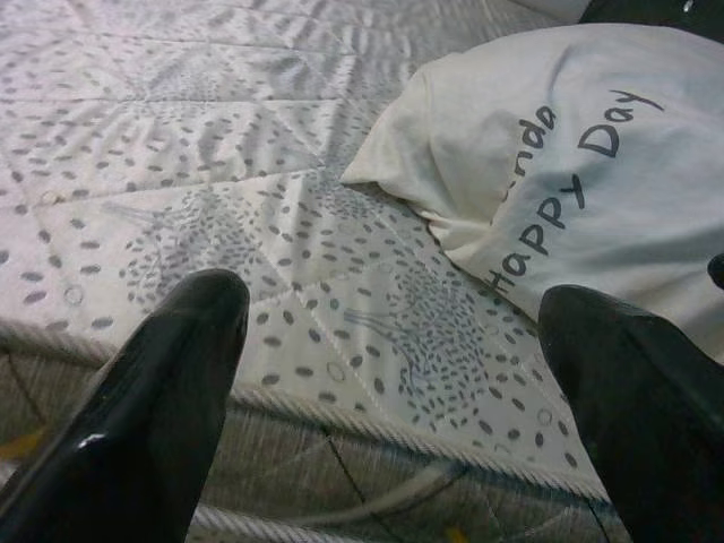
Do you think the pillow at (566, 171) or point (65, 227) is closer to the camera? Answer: Point (65, 227)
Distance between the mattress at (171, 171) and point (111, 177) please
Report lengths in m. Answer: 0.036m
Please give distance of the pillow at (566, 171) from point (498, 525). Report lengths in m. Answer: 0.205m
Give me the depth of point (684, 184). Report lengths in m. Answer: 0.259m
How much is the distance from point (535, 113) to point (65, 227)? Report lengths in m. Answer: 0.283m
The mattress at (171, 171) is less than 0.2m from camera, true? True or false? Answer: False
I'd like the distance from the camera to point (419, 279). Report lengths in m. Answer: 0.310m
